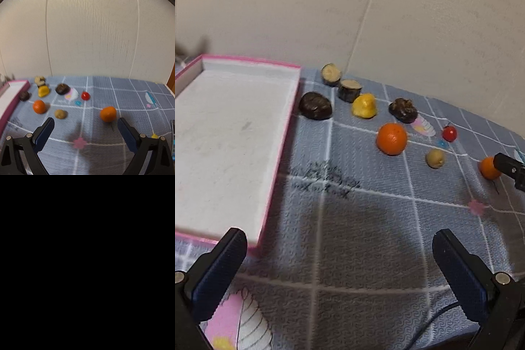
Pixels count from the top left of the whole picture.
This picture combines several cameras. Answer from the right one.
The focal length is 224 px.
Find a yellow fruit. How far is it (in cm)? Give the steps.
Position in the image: (364, 106)
Opposite edges: (364, 93), (364, 119)
Size in the image = 119 - 93 = 26 px
Real size: about 3.9 cm
Depth = focal length * real size / size in the image = 224 * 3.9 / 26 = 33.6 cm
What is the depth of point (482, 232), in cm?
23.4
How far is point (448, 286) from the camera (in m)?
0.17
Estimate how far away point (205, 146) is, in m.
0.21
